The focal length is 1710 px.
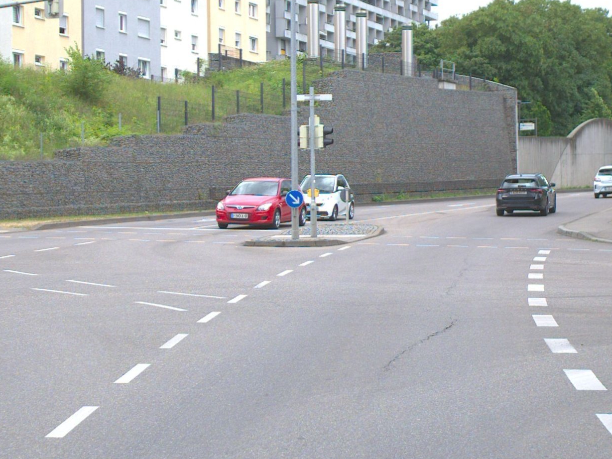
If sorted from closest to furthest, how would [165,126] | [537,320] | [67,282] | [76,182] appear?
1. [537,320]
2. [67,282]
3. [76,182]
4. [165,126]

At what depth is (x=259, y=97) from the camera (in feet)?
245

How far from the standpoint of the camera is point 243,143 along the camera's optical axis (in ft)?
221

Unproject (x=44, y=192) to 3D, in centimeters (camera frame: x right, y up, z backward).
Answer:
(-809, 113, -5270)

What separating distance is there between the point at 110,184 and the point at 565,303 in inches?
1395

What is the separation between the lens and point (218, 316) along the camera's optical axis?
20.8 m

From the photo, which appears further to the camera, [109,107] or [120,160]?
[109,107]

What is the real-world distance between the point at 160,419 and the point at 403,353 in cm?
522

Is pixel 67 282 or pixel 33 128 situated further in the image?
pixel 33 128

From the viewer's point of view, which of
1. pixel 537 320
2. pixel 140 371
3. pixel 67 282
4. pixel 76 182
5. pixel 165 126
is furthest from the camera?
pixel 165 126

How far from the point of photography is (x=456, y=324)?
20.0m

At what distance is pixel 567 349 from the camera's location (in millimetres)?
17269

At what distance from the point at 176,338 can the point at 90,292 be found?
6.48m

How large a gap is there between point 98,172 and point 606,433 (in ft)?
150

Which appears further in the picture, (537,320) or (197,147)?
(197,147)

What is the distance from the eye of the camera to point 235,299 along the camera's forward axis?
912 inches

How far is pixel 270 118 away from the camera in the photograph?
230ft

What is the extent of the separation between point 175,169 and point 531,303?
130 feet

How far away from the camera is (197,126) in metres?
65.8

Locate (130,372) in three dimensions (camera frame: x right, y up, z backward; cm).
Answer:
(-152, -122, -1472)

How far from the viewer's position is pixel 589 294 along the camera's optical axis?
25137 mm

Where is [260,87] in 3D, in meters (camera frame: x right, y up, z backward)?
(-2.08, 6.39, -77.29)

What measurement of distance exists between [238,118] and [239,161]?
3.18 metres
